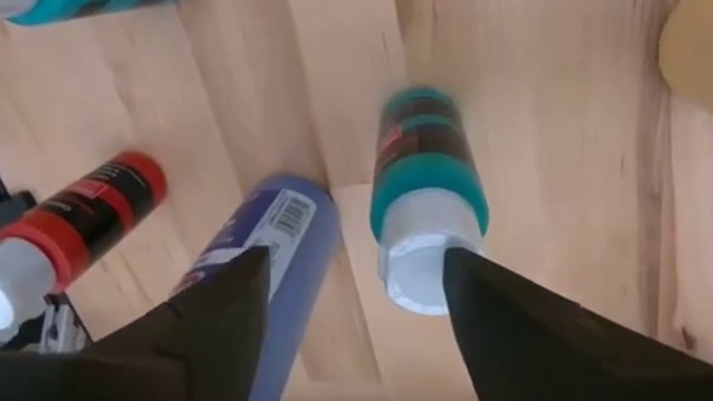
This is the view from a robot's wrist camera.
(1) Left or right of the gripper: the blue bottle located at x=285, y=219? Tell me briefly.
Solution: left
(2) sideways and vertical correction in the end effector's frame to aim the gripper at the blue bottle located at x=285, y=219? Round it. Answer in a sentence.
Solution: Go 3 cm to the left and 2 cm down.
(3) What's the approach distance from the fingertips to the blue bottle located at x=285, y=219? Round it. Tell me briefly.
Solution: Roughly 7 cm ahead of the tips.
